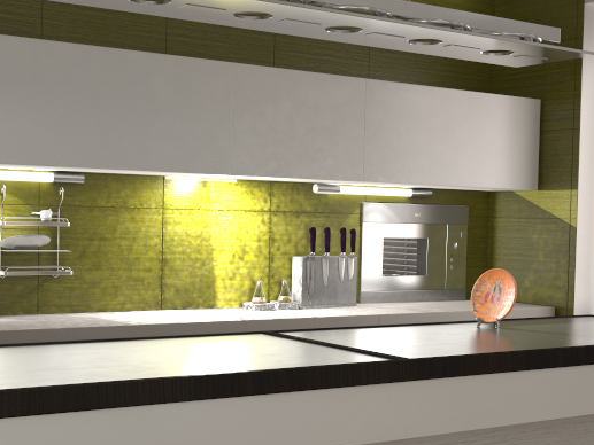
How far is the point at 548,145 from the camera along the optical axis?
191 inches

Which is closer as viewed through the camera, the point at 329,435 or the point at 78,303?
the point at 329,435

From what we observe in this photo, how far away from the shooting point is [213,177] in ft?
13.6

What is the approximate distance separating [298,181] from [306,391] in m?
2.21

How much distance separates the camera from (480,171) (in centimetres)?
467

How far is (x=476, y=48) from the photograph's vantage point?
303 centimetres

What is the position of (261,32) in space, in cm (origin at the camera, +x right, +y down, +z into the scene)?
(-15, -81, 437)

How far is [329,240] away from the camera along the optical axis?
4399mm

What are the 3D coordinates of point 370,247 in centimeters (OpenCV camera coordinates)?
(34, 12, 472)

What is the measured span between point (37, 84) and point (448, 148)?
1.90m

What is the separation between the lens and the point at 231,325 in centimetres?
377

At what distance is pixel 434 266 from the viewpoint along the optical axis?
16.2 feet

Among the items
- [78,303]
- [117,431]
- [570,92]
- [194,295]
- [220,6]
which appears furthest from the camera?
[570,92]

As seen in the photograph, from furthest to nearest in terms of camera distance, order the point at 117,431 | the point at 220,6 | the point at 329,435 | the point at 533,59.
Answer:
the point at 533,59 > the point at 220,6 > the point at 329,435 > the point at 117,431

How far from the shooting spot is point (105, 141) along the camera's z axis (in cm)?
361

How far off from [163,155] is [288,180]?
74 centimetres

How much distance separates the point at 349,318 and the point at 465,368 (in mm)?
1520

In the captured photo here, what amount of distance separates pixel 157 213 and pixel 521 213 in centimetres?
187

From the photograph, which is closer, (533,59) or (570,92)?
(533,59)

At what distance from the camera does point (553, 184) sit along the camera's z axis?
4.83m

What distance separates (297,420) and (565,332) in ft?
4.21

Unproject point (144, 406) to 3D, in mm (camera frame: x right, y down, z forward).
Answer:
(-314, 379, 2077)
